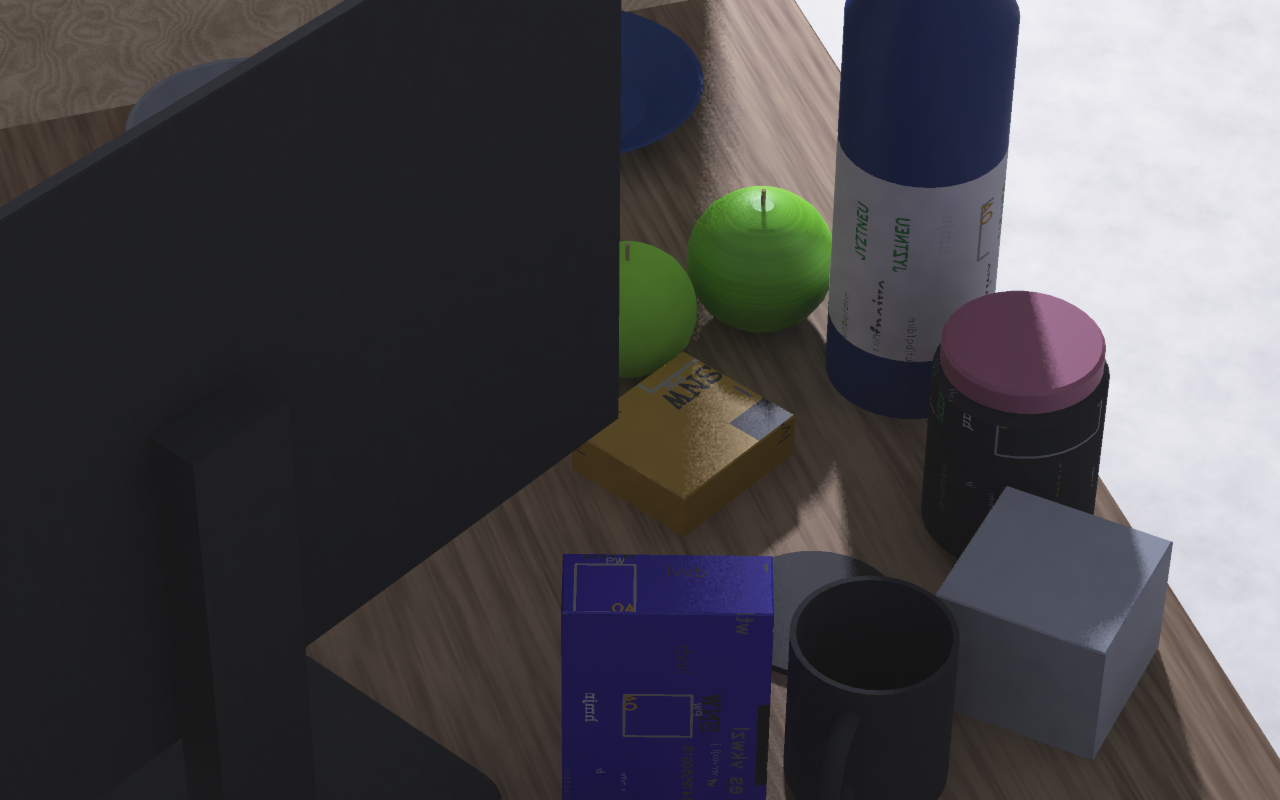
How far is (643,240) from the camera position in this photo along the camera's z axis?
2117 millimetres

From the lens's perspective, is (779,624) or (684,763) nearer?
(684,763)

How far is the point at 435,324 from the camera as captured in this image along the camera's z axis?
66.58 inches

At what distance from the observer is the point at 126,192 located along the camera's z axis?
1.483 m

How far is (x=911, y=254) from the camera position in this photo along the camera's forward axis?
1931mm

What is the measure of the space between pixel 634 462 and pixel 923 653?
214mm

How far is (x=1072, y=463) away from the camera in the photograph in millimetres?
1869

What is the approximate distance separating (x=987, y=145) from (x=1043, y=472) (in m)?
0.169

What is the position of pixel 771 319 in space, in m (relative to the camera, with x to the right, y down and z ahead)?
(0.071, -0.043, 2.024)

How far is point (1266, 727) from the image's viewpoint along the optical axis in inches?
120.05

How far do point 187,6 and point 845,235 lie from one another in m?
0.604

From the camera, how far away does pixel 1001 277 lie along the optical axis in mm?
3484

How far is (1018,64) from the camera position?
147.16 inches

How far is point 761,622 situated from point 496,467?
0.611 feet

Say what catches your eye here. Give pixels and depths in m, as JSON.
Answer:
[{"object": "box", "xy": [1054, 619], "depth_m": 1.785}]

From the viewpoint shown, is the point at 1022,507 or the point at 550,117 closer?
the point at 550,117

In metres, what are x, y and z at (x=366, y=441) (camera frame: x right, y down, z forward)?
(-0.123, 0.019, 1.691)
